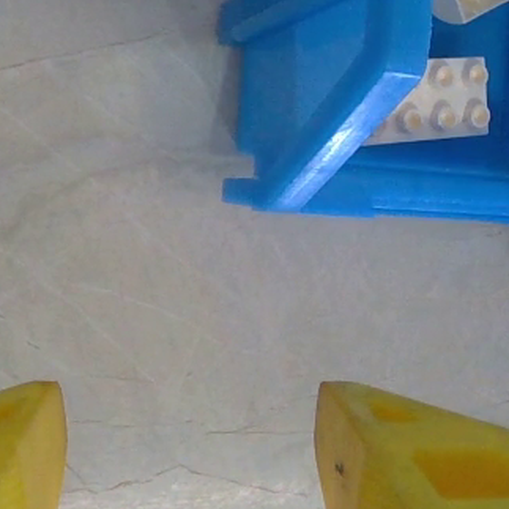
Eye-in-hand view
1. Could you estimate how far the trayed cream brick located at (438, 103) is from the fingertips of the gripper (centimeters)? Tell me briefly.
19.1 centimetres, roughly.
